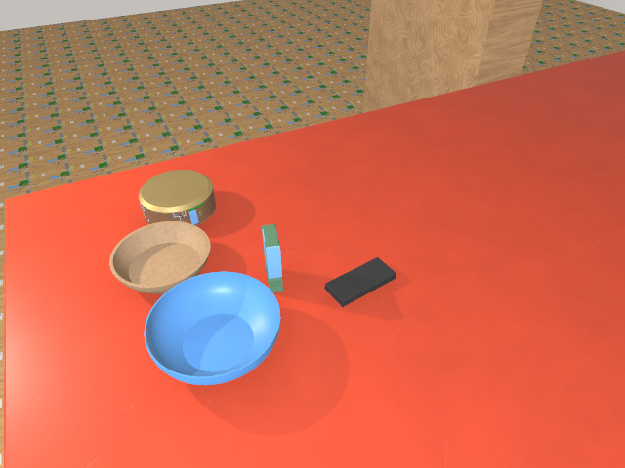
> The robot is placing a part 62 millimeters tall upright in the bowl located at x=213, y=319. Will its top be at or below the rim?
No.
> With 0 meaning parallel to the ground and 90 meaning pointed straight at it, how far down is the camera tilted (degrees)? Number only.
40
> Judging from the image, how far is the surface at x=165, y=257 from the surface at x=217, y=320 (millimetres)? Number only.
107
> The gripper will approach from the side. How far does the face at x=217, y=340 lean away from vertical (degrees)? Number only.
90
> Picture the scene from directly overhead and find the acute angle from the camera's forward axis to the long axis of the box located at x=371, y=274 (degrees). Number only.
56
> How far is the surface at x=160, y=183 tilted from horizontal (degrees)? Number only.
0
